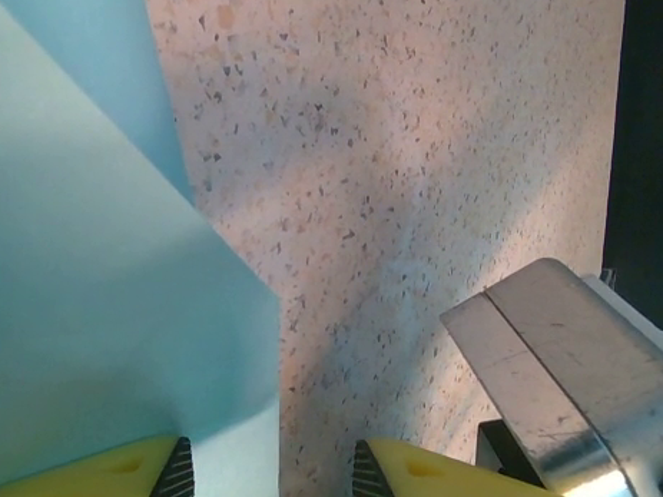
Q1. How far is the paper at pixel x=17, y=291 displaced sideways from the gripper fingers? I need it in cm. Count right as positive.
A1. -3.4

